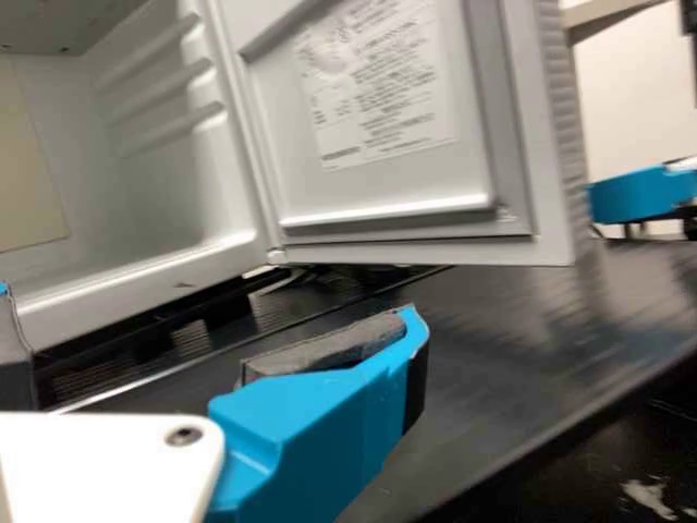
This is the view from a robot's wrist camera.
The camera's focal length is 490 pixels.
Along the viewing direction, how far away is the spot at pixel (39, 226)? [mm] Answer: approx. 642mm
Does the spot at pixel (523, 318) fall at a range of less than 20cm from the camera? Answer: nope
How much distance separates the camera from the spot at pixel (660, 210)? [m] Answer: approx. 0.34m
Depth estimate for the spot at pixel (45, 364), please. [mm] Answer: approx. 434mm
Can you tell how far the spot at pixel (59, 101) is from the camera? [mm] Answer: approx. 666mm
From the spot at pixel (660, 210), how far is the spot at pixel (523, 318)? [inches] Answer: approx. 5in
